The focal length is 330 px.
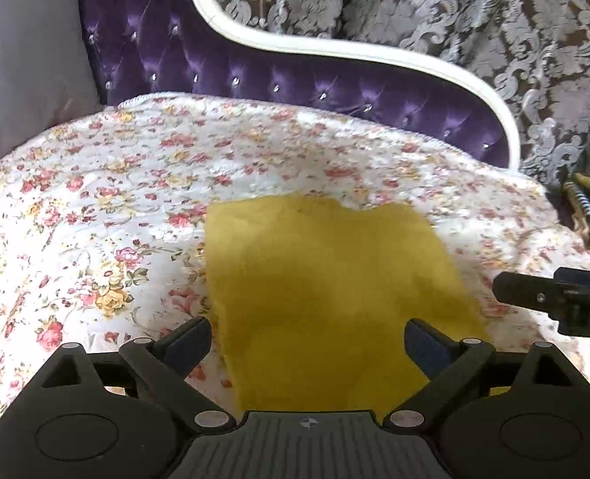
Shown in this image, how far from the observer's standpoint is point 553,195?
2.009ft

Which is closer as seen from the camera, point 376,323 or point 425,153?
point 376,323

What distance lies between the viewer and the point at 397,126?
25.04 inches

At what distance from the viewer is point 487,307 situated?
26.4 cm

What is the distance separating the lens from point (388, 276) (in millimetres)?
251

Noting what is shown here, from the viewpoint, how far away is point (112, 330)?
19.0 cm

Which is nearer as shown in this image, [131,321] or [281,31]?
[131,321]

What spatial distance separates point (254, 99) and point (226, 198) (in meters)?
0.394

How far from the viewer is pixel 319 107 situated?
2.111 feet

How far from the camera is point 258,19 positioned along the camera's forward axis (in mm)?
608

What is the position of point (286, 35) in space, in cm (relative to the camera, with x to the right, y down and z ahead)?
(-2.3, -43.4, 61.0)

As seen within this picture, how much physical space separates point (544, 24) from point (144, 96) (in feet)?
2.936

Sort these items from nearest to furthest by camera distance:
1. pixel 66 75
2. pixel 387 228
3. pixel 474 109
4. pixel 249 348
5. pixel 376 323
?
pixel 249 348 < pixel 376 323 < pixel 387 228 < pixel 66 75 < pixel 474 109

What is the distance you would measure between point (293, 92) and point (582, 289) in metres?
0.635

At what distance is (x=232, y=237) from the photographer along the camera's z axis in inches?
10.19

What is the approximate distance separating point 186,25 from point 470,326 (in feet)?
2.413

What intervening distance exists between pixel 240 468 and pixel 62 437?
38 millimetres

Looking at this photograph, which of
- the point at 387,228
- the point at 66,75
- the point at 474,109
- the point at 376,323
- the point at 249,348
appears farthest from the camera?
the point at 474,109

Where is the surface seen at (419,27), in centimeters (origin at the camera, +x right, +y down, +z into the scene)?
(25.1, -43.9, 54.6)

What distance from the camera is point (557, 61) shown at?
1.635 ft

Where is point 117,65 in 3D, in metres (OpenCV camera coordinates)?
(-0.390, -0.380, 0.576)

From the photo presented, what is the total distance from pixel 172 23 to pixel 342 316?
0.691 meters
